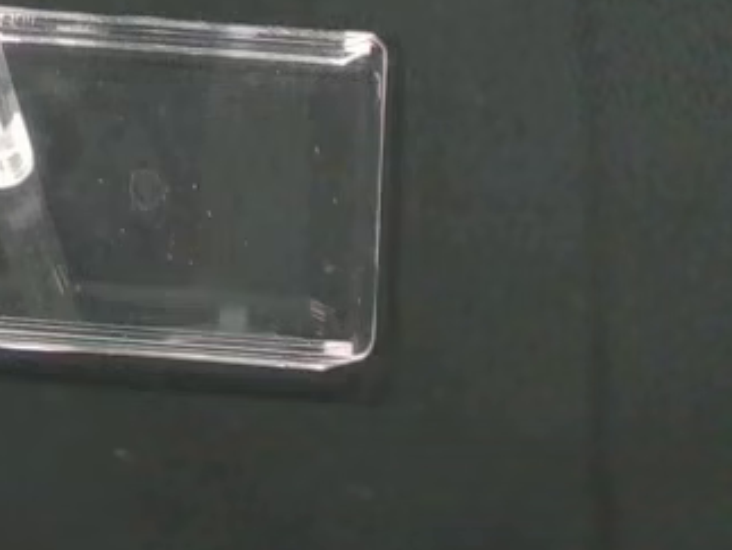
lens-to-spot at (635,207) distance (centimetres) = 37.5
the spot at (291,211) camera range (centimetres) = 36.4
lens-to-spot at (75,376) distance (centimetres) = 34.1
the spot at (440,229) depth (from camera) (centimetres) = 36.7
